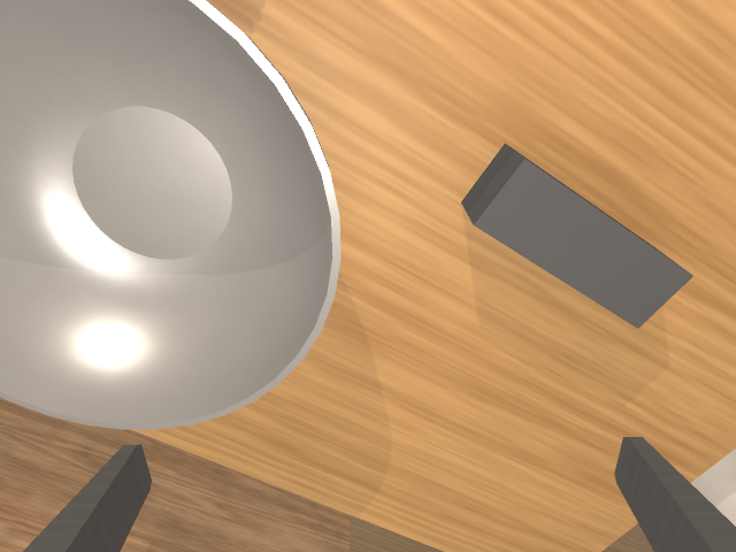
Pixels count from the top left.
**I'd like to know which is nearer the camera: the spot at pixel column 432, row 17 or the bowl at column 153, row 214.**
the spot at pixel column 432, row 17

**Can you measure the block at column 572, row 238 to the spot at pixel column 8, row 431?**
70.3 centimeters

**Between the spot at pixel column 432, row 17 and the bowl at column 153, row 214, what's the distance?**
15.2 centimeters

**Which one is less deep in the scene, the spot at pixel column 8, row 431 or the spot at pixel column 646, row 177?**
the spot at pixel column 646, row 177

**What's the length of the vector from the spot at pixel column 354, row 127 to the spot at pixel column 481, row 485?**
24.4 centimeters

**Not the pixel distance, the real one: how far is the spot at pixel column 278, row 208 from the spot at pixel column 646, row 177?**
17.1 centimeters

